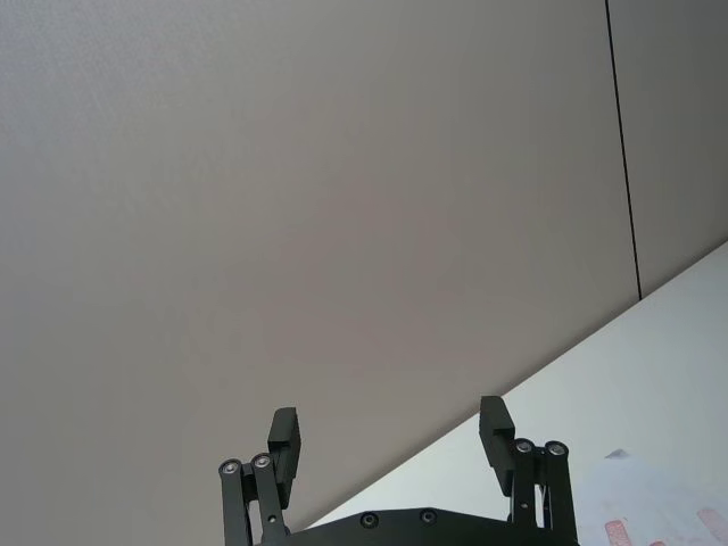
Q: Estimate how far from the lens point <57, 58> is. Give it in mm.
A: I'd estimate 220 mm.
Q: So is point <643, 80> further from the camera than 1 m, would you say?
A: no
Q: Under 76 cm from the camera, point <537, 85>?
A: yes
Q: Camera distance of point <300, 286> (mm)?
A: The camera is 307 mm from point <300, 286>.
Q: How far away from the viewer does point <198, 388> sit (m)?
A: The camera is 0.291 m from point <198, 388>.
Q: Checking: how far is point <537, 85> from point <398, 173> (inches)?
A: approx 5.9 in
